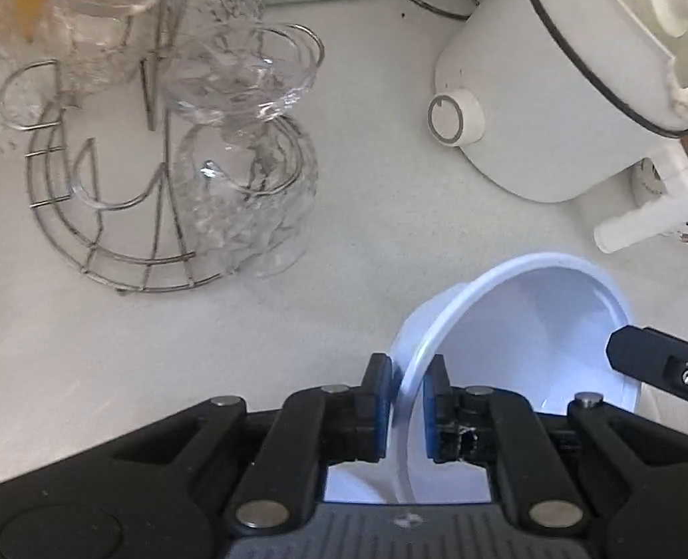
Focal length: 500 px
Q1. Which of the surface at [205, 241] and the surface at [420, 275] is at the greater distance from the camera?
A1. the surface at [420, 275]

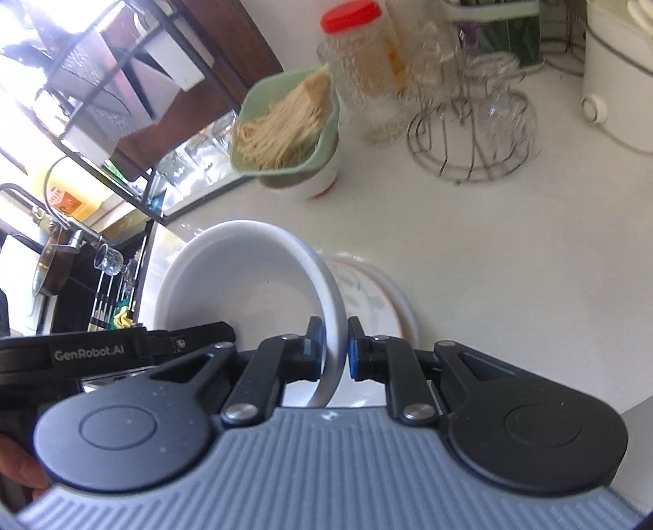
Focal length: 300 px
Q2. Which of the surface at [533, 203] and the surface at [210, 219] is at the greater distance from the camera?
A2. the surface at [210, 219]

